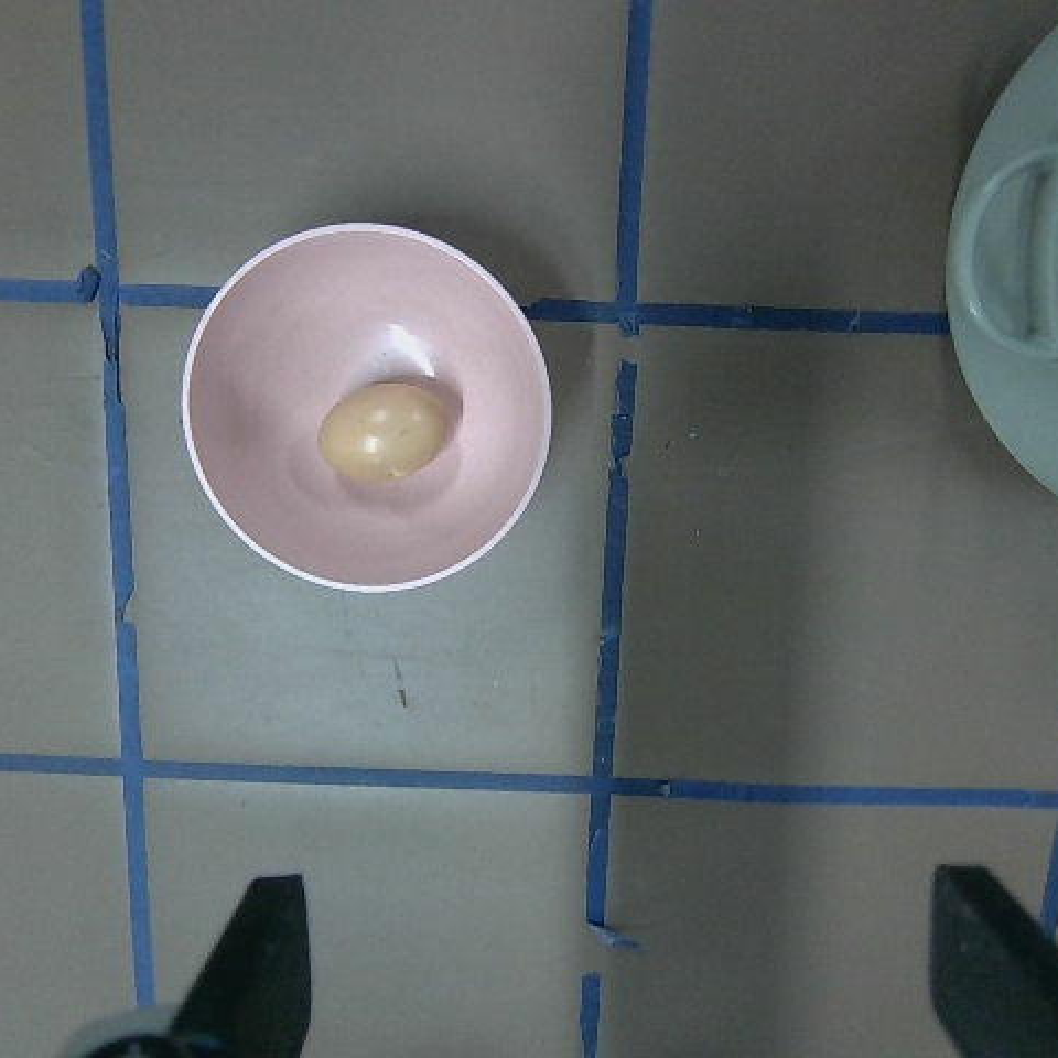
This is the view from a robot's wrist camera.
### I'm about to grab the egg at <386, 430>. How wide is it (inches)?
1.6 inches or so.

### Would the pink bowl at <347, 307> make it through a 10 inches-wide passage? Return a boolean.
true

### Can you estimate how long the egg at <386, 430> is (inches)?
It comes to about 2.2 inches.

